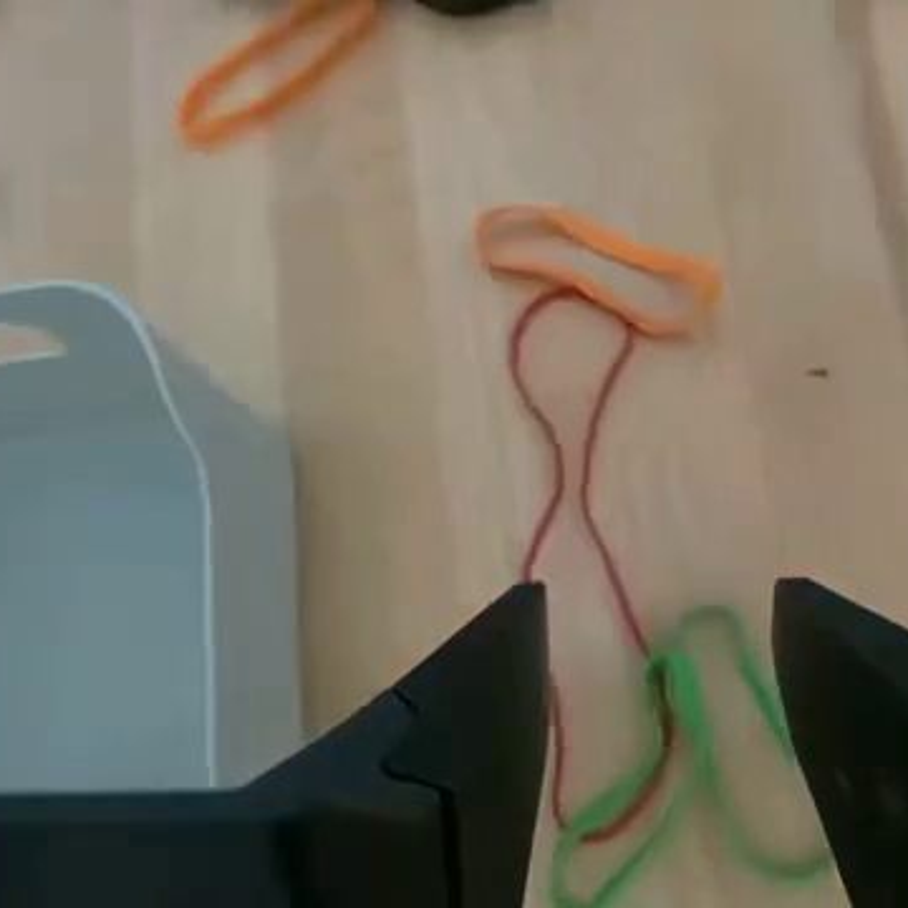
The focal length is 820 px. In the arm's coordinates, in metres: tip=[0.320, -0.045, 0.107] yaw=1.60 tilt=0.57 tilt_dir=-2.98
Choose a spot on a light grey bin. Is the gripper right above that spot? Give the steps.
Light grey bin: at (31, 619)
Spot straight below the gripper: (655, 625)
Offset right in the picture ≈ -0.184 m
Offset up in the picture ≈ 0.002 m
Picture right, in the arm's axes = (cos(yaw), sin(yaw)) = (cos(1.60), sin(1.60)) = (-0.029, 1.000)
Picture up, in the arm's axes = (-sin(yaw), cos(yaw)) = (-1.000, -0.029)
Move = offset right × picture right + offset up × picture up = -0.184 × (-0.029, 1.000) + 0.002 × (-1.000, -0.029) = (0.003, -0.184) m
New position = tip + move = (0.320, -0.045) + (0.003, -0.184) = (0.323, -0.229) m
Distance to move = √(0.003² + (-0.184)²) = 0.184 m
Lined up (within 0.02 m)? 0.184 ≥ 0.02, so no
